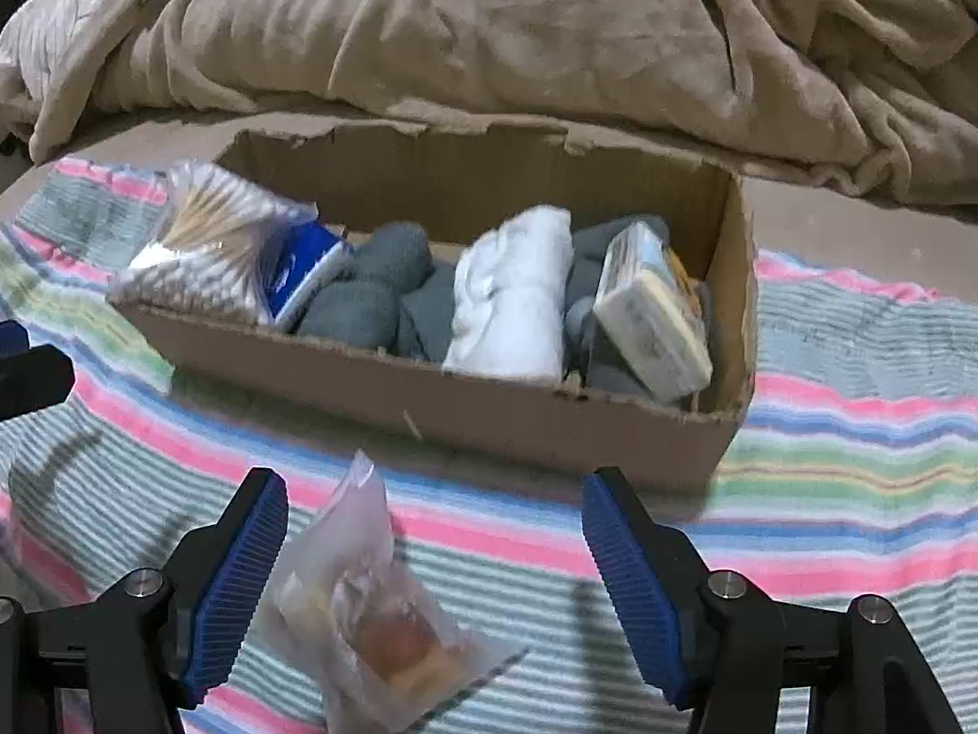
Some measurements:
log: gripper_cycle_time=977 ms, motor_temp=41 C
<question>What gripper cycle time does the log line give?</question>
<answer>977 ms</answer>
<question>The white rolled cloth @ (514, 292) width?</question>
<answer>42 mm</answer>
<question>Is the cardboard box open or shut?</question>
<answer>The cardboard box is open at the top.</answer>
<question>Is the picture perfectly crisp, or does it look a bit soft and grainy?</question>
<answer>It looks a bit soft and grainy.</answer>
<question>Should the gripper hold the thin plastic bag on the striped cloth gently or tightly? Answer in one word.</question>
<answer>Gently</answer>
